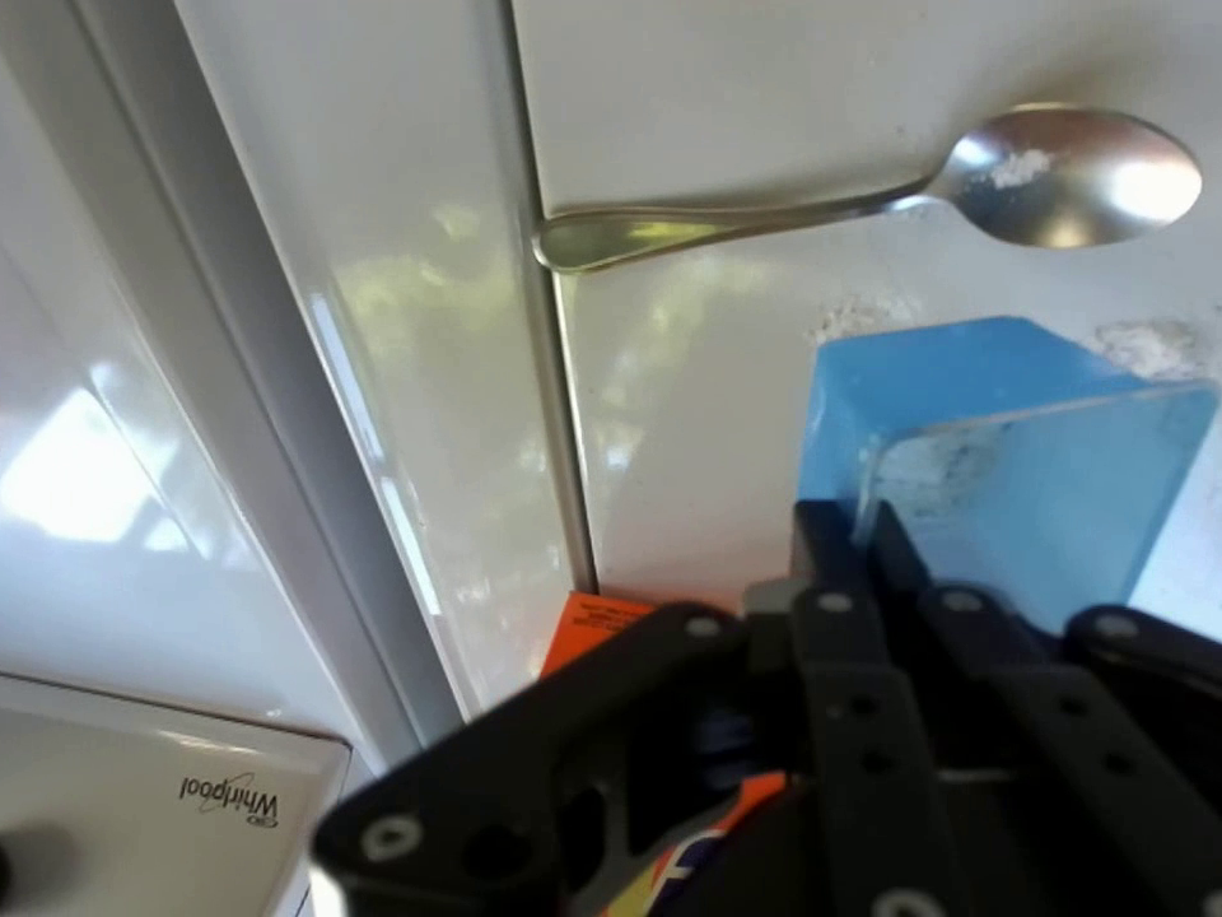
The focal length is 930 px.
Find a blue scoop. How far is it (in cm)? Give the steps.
Pixel: (1032, 510)
Endpoints: (809, 397), (1165, 520)
Size in pixels = sqrt((1165 - 809)^2 + (520 - 397)^2) = 377 px
Actual size: about 7.1 cm
Depth = focal length * actual size / size in pixels = 930 * 7.1 / 377 = 17.5 cm
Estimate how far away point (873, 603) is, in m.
0.130
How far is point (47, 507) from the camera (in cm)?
44.4
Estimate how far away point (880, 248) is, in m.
0.246
